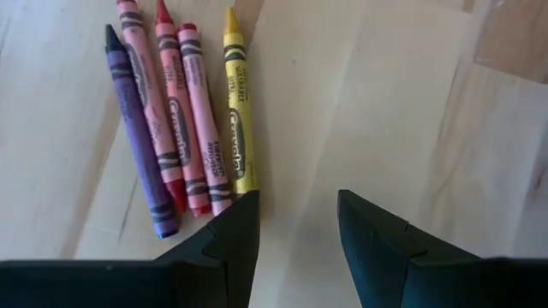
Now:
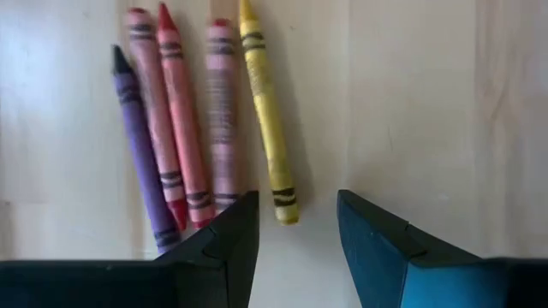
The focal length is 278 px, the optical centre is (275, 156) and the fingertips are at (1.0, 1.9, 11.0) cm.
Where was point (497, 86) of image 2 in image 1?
[447, 167]
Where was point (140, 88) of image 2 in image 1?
[133, 69]
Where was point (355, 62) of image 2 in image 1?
[339, 106]
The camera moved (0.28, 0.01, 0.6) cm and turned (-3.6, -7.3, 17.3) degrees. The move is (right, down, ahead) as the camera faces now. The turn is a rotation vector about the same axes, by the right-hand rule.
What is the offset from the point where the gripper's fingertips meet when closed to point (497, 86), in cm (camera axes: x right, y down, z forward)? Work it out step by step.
In image 1: (447, 167)
Lens distortion: small
Corrected for the turn = (447, 167) rotated by (3.6, 7.3, -17.3) degrees = (493, 87)
Parallax in x = 493 - 497 = -4 px, too small to triangulate
Estimated depth ~ 10.0 cm
Right of the camera = (x - centre x) * depth / focal length = (497 - 275) * 10.0 / 278 = 8.0 cm
Down from the camera = (y - centre y) * depth / focal length = (86 - 156) * 10.0 / 278 = -2.5 cm
Offset = (right, down, depth) - fingertips = (8.0, -2.5, 10.0) - (1.0, 1.9, 11.0) = (7.0, -4.4, -1.0) cm
Would the fingertips close on that exact spot? no
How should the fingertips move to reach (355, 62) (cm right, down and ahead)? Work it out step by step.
In image 1: (339, 106)
Lens distortion: small
Corrected for the turn = (339, 106) rotated by (3.6, 7.3, -17.3) degrees = (357, 63)
Parallax in x = 357 - 355 = 2 px, too small to triangulate
Estimated depth ~ 10.5 cm
Right of the camera = (x - centre x) * depth / focal length = (355 - 275) * 10.5 / 278 = 3.0 cm
Down from the camera = (y - centre y) * depth / focal length = (62 - 156) * 10.5 / 278 = -3.6 cm
Offset = (right, down, depth) - fingertips = (3.0, -3.6, 10.5) - (1.0, 1.9, 11.0) = (2.0, -5.5, -0.5) cm
Would the fingertips close on that exact spot? no
